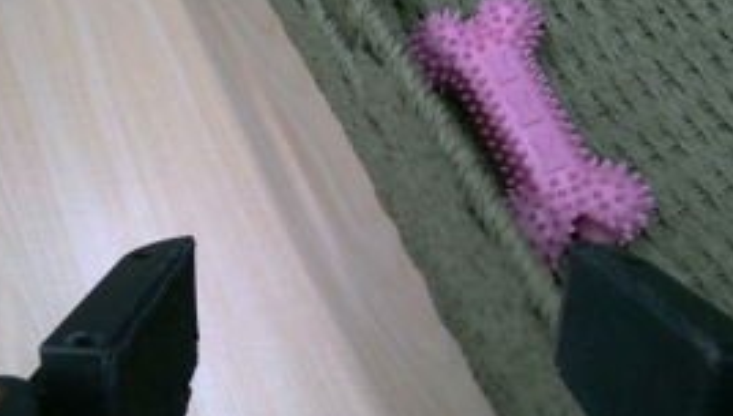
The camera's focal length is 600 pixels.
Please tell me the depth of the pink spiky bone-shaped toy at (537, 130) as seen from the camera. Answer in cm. Its depth is about 23.2 cm.
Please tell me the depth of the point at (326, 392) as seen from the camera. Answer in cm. Its depth is about 23.5 cm.
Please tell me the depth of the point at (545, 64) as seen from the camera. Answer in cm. Its depth is about 27.4 cm.
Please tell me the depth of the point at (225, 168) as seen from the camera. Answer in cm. Its depth is about 27.4 cm.
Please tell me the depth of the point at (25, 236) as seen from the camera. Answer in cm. Its depth is about 27.2 cm.
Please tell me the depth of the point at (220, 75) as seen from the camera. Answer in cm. Its depth is about 29.3 cm.
